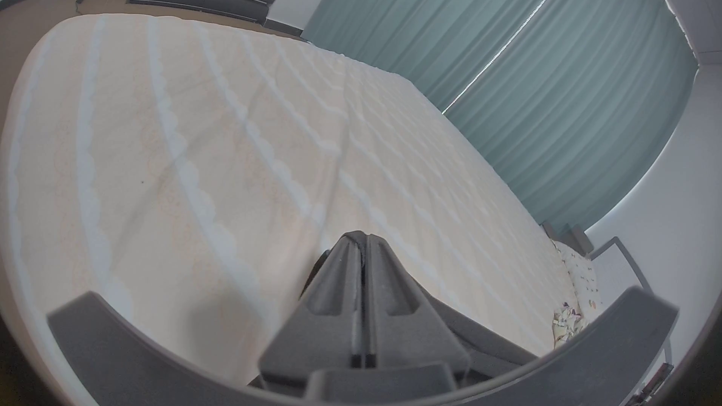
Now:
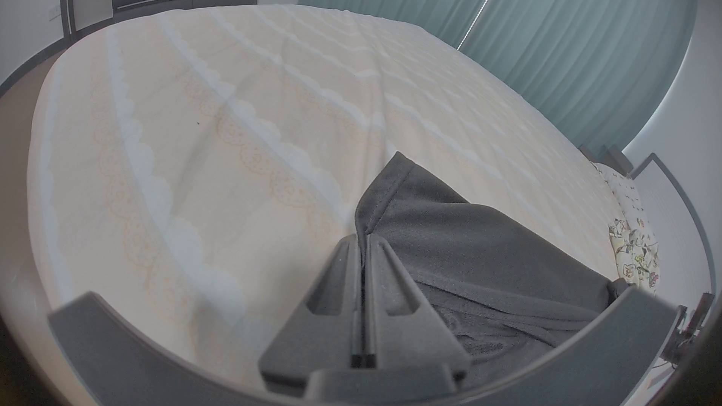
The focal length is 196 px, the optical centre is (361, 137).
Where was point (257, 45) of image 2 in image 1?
[229, 88]
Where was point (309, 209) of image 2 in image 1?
[224, 297]
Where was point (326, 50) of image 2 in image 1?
[299, 106]
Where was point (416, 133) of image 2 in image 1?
[358, 224]
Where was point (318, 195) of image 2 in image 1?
[235, 286]
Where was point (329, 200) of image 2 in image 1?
[244, 292]
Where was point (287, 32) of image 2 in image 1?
[267, 75]
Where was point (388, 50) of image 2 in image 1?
[366, 111]
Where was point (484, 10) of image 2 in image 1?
[476, 79]
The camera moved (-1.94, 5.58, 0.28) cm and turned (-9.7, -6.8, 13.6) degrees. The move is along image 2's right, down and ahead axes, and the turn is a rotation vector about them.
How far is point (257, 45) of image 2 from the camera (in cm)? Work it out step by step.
In image 1: (229, 88)
Lens distortion: too large to triangulate
Depth by eye ≈ 21.5 cm
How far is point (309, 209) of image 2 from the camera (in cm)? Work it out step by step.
In image 1: (224, 297)
Lens distortion: too large to triangulate
Depth by eye ≈ 10.2 cm
